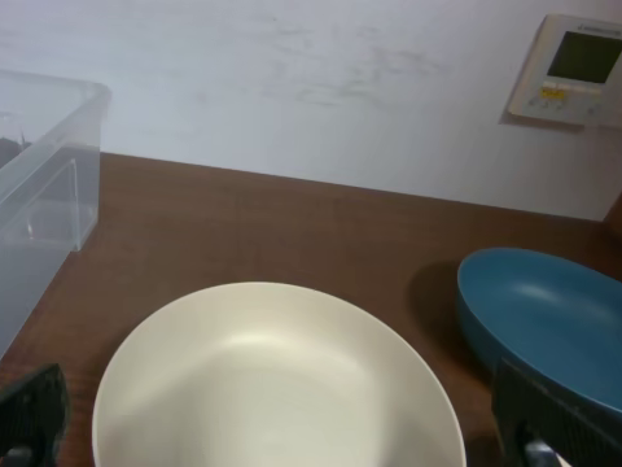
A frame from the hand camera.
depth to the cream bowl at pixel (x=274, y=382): 30.3 cm
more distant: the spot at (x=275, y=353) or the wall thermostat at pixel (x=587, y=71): the wall thermostat at pixel (x=587, y=71)
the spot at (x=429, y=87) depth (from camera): 58.9 cm
